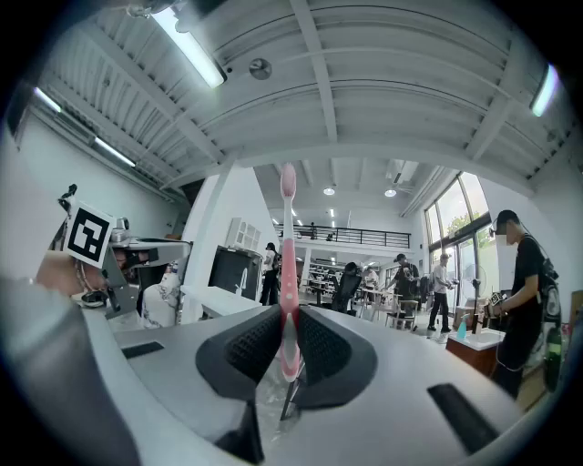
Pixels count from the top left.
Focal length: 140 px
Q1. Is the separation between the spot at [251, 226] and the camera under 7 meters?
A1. Yep

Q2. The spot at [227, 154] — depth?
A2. 2.04 meters

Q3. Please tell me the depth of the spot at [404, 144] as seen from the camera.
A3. 1.13 meters

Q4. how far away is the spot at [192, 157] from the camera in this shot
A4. 2.16 meters

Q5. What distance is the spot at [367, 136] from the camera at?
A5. 1.29 meters

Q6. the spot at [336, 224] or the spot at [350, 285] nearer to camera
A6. The spot at [350, 285]

